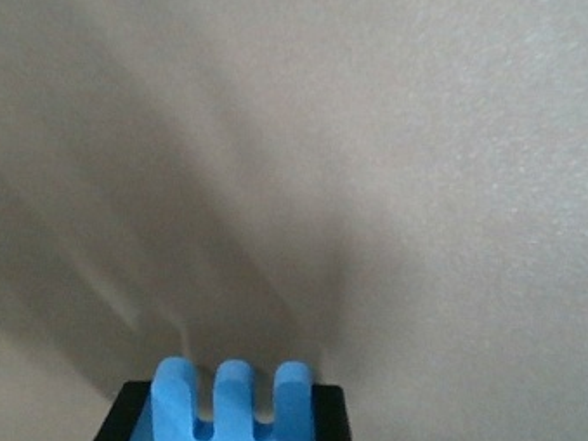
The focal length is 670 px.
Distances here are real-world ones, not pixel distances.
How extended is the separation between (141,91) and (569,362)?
0.117m

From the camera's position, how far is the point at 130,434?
140 millimetres

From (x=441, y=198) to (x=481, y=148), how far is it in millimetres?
14

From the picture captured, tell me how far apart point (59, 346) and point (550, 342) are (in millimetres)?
118

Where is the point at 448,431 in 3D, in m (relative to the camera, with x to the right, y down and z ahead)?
(0.038, 0.052, 0.170)

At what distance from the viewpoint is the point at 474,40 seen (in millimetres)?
137

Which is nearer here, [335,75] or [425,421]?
[335,75]

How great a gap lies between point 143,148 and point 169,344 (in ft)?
0.161

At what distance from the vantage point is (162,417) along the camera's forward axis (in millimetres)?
151

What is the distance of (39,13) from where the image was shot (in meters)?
0.138

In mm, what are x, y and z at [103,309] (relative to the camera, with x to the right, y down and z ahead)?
(-46, 21, 162)

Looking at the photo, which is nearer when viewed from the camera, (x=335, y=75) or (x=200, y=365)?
(x=335, y=75)

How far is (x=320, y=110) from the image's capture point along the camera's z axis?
0.470 feet

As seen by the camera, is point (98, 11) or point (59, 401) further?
point (59, 401)

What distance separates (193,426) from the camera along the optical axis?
0.152 metres

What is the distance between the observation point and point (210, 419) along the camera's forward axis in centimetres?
16.9

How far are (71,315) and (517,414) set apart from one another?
4.38 inches

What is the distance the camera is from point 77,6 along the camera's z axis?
13.7cm

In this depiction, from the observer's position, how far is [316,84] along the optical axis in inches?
5.57

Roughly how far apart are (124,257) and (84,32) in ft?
0.170

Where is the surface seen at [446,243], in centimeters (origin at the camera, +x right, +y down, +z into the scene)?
(3.4, 0.5, 15.3)
